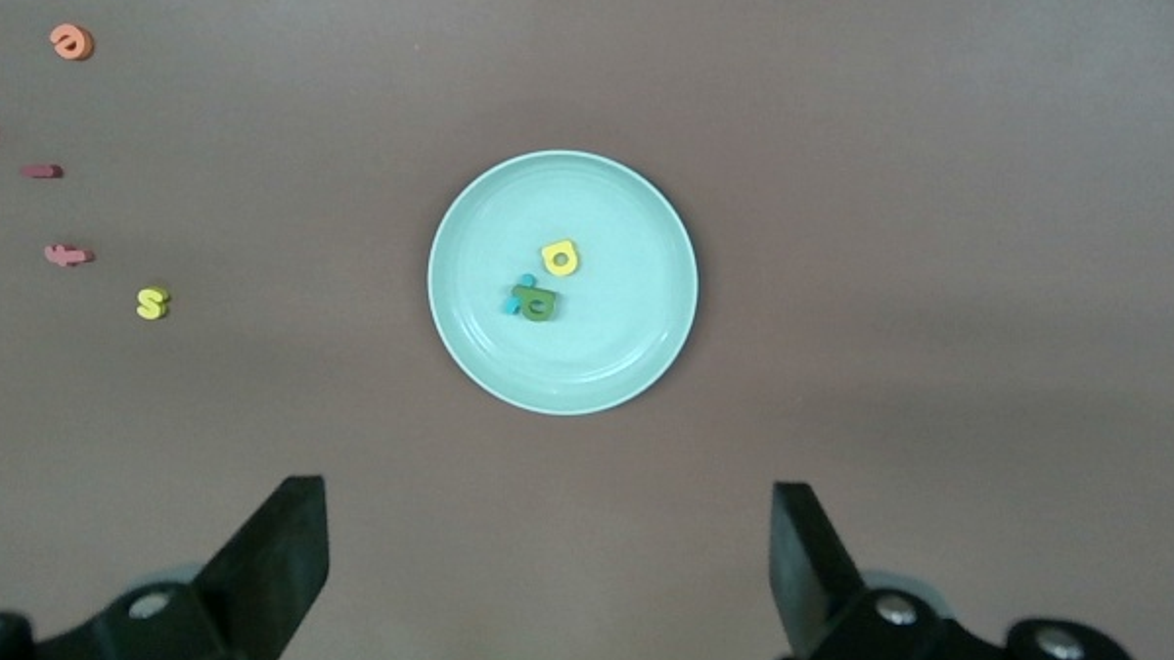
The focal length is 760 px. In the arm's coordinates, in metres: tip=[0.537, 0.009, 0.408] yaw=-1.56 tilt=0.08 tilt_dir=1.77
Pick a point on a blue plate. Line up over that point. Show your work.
Blue plate: at (621, 322)
Going straight down, the gripper lands at: (627, 231)
Offset right in the image: about -0.005 m
Offset up in the image: about -0.070 m
Image right, in the arm's axes = (cos(yaw), sin(yaw)) = (cos(-1.56), sin(-1.56)) = (0.011, -1.000)
Image up, in the arm's axes = (-sin(yaw), cos(yaw)) = (1.000, 0.011)
Move = offset right * image right + offset up * image up = -0.005 * (0.011, -1.000) + (-0.070) * (1.000, 0.011) = (-0.070, 0.004) m
Target = tip + move = (0.537, 0.009) + (-0.070, 0.004) = (0.467, 0.013) m
Length of the move = sqrt((-0.070)^2 + 0.004^2) = 0.070 m
Lined up before the move (within 0.02 m)? 0.070 >= 0.02, so no
